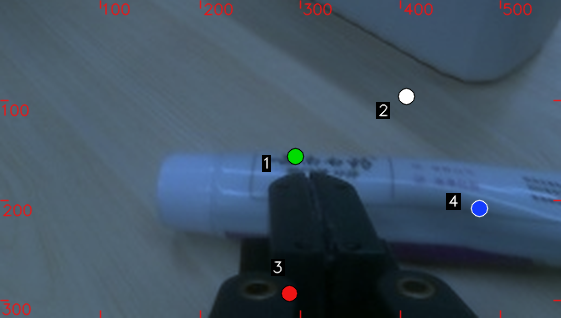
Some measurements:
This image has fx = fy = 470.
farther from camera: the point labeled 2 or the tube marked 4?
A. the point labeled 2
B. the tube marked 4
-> A. the point labeled 2
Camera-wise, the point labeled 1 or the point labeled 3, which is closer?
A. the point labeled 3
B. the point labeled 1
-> A. the point labeled 3
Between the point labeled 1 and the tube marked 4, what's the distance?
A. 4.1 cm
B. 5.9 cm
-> B. 5.9 cm
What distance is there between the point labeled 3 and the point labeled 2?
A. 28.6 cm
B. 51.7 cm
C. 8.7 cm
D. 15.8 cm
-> D. 15.8 cm
